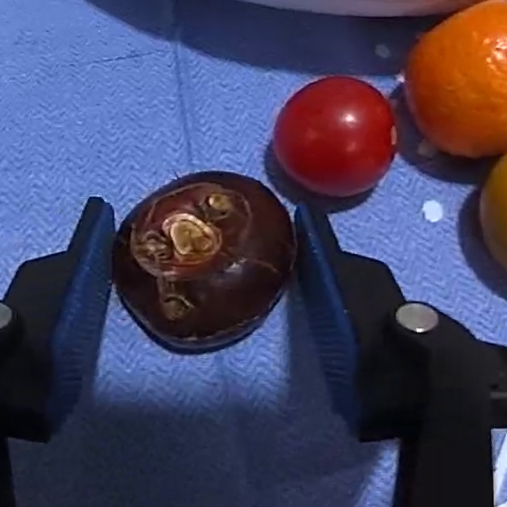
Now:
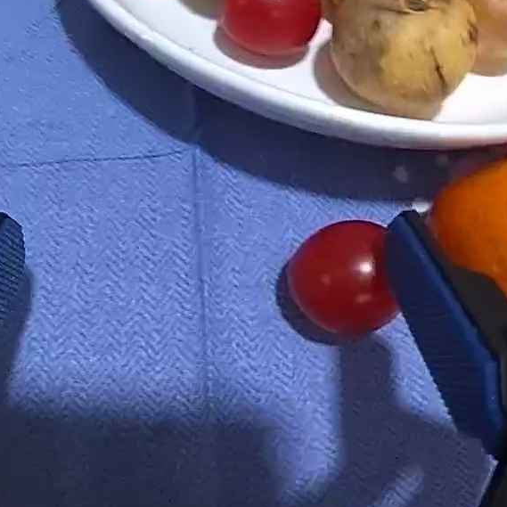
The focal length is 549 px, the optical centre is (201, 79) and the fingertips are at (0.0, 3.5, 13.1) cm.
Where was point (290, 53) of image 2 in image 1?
out of view
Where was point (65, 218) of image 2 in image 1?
[54, 119]
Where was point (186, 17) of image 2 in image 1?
out of view
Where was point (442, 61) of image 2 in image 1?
out of view
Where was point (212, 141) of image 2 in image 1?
[192, 35]
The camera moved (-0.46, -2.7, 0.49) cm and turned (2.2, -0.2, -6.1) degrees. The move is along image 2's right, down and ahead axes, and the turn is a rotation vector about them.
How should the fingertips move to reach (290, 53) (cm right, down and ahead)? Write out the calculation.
In image 1: out of view, so can't triangulate
Depth by eye ≈ 17.8 cm
Right of the camera = (x - centre x) × depth / focal length = (290 - 201) × 17.8 / 549 = 2.9 cm
Down from the camera = (y - centre y) × depth / focal length = (53 - 79) × 17.8 / 549 = -0.8 cm
Offset = (right, down, depth) - fingertips = (2.9, -0.8, 17.8) - (0.0, 3.5, 13.1) = (2.9, -4.3, 4.7) cm
Between the fingers? no
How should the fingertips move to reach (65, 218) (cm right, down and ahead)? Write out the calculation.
In image 1: (54, 119)
Lens distortion: small
Corrected for the turn = (54, 119) rotated by (-2.2, 0.2, 6.1) degrees = (51, 124)
Shift in y = 124 - 218 = -94 px
Pixels from centre = 124 - 79 = 45 px
Depth = (focal length × move down - pixels from centre × move ahead) / shift = (549 × (-2.7) - 45 × 0.49) / (-94) = (-1482.3 - 22.05) / (-94) = -1504.35 / (-94) = 16.0 cm
Right of the camera ≈ -4.2 cm
Down from the camera ≈ 4.2 cm
Offset = (right, down, depth) - fingertips = (-4.2, 4.2, 16.0) - (0.0, 3.5, 13.1) = (-4.2, 0.7, 2.9) cm
Between the fingers? no
